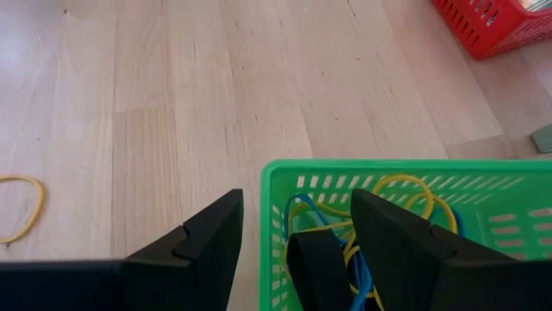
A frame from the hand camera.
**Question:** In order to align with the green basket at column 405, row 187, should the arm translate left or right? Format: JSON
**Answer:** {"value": "right"}

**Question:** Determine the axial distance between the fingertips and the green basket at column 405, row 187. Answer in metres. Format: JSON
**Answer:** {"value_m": 0.040}

